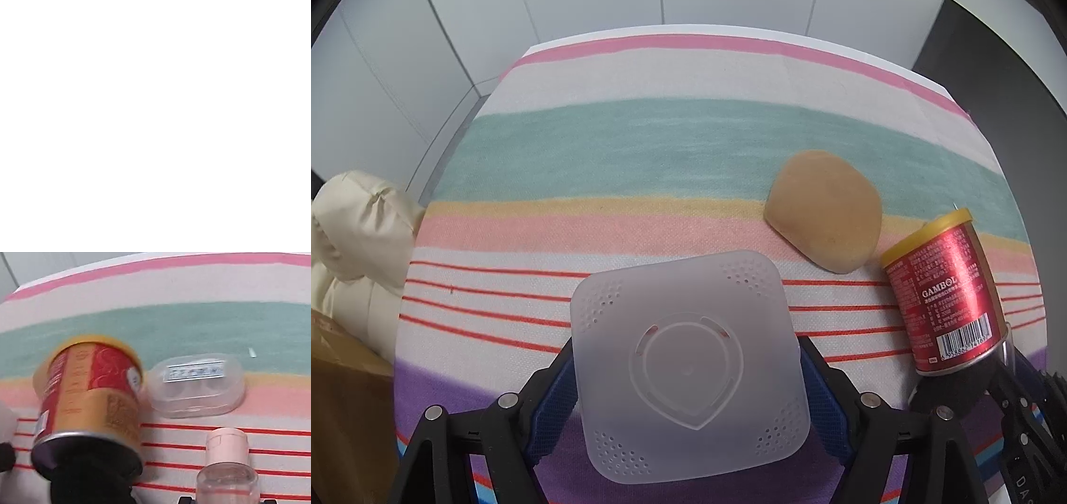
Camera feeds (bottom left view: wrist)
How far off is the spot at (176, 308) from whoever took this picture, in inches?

9.9

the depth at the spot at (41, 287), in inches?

16.2

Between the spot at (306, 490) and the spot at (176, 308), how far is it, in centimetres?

18.6

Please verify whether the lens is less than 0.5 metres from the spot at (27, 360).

yes

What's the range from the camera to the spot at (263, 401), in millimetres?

159

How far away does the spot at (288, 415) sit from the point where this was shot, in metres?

0.148

